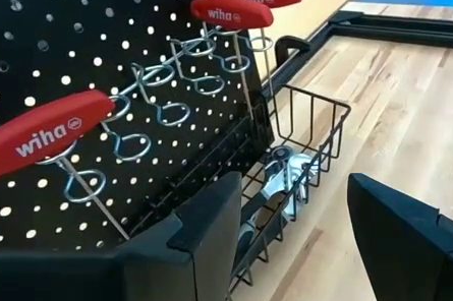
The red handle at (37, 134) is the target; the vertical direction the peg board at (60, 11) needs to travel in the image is down.
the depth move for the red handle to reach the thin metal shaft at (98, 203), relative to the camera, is farther
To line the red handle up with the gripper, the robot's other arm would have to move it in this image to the right.
